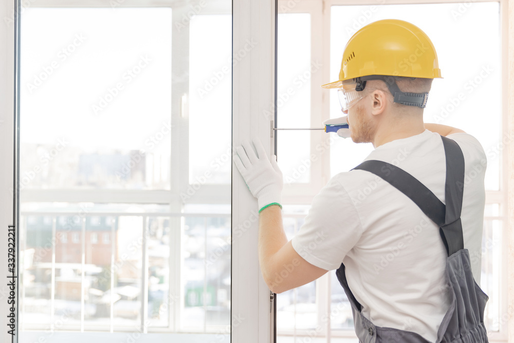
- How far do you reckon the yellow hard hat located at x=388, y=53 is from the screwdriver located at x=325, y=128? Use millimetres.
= 281
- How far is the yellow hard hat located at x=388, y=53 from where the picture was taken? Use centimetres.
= 107.5
